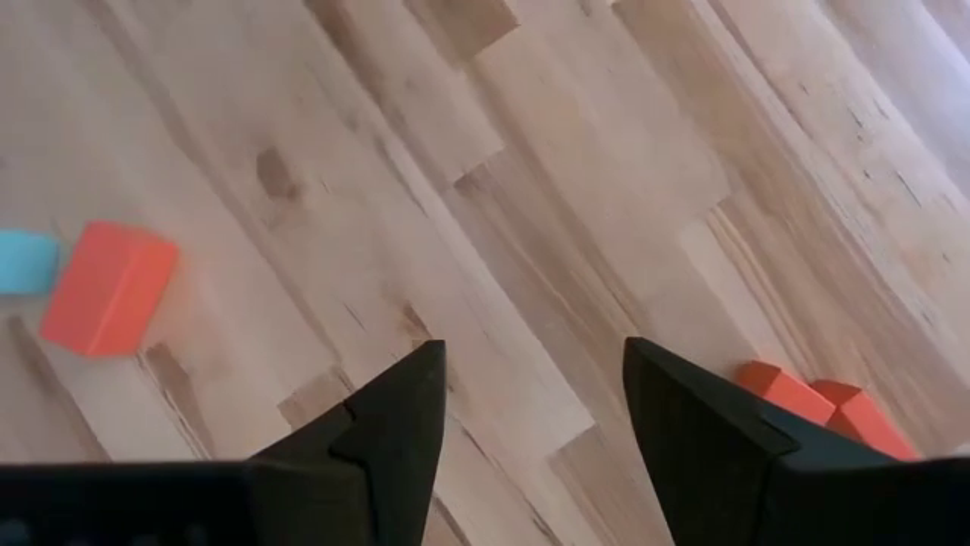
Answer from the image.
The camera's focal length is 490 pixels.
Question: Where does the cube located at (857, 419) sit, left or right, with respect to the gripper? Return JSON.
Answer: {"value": "right"}

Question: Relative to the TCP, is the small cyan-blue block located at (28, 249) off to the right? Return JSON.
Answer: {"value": false}

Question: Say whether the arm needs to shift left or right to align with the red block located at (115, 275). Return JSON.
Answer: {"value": "left"}

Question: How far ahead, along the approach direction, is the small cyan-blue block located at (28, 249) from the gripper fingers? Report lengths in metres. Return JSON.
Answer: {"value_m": 0.139}

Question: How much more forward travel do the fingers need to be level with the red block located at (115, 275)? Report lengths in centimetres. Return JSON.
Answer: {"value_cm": 12.0}

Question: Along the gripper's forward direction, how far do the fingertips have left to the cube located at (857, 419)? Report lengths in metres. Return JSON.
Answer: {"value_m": 0.089}

